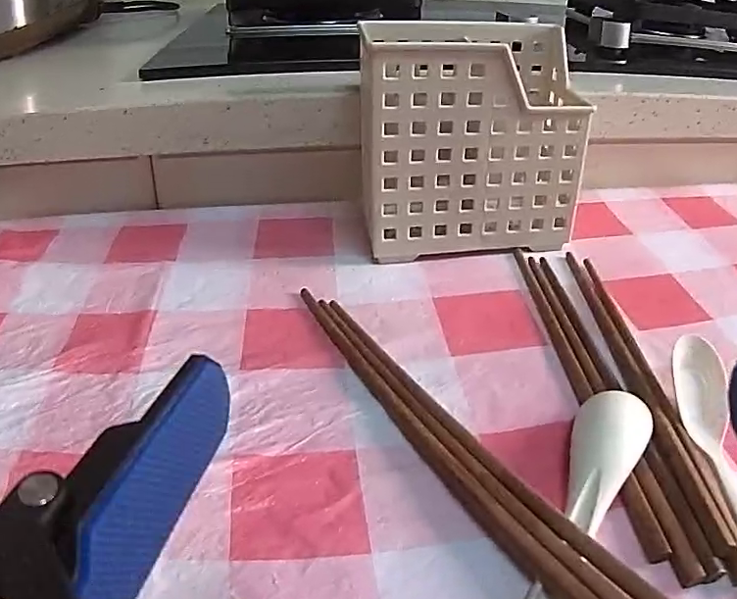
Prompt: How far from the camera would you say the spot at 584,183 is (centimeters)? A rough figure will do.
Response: 49

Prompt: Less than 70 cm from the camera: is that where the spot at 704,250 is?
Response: Yep

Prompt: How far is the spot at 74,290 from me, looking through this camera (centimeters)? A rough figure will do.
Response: 38

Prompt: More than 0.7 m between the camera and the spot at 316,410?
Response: Nope

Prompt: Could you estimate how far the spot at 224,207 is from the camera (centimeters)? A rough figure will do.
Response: 47

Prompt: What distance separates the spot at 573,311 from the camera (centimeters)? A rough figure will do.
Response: 34

